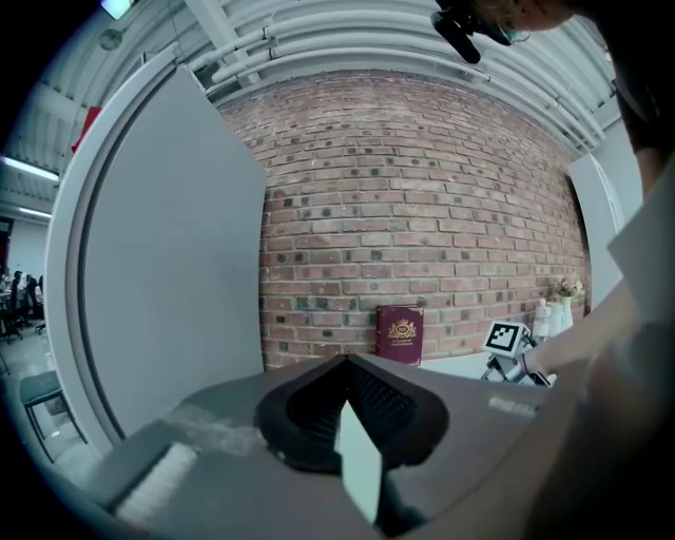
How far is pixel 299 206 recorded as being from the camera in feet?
1.973

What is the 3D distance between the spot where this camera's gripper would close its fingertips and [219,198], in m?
0.454

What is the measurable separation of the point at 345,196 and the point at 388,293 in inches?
15.88

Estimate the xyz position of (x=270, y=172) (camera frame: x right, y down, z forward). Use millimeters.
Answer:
(-320, -461, 626)

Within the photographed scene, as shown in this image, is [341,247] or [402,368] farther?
[341,247]

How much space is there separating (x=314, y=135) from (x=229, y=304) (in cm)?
79.9

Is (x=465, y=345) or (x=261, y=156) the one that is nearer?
(x=465, y=345)

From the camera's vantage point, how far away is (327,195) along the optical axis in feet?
1.940

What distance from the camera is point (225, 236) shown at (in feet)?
1.185

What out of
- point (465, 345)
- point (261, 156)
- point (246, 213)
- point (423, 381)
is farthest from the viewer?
point (261, 156)

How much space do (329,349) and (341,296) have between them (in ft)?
0.674

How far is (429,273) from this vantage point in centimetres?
53.9

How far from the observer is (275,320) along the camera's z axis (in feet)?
1.921

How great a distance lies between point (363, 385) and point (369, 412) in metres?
0.018

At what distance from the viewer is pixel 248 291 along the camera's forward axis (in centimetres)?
46.7

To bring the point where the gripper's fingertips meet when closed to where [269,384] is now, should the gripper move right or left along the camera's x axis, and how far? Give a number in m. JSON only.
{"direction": "left", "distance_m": 0.041}

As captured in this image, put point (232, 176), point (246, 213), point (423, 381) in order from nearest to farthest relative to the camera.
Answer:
point (423, 381), point (232, 176), point (246, 213)

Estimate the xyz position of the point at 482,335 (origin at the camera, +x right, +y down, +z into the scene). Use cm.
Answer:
(58.7, 26.2, 50.0)

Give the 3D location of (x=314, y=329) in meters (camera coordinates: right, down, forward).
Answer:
(-0.094, 0.213, 0.569)

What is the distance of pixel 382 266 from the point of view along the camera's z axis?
55.7 cm

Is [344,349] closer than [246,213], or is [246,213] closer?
[246,213]

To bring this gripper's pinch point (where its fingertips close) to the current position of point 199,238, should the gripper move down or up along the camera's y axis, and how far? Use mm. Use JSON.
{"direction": "up", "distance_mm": 128}

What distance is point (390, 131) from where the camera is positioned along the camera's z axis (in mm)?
579

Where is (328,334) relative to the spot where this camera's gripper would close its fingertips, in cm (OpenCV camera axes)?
(-5.1, 17.7, 45.3)

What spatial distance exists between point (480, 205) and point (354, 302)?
68.4cm

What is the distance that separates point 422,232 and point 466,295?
303 mm

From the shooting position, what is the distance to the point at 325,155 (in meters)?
0.603
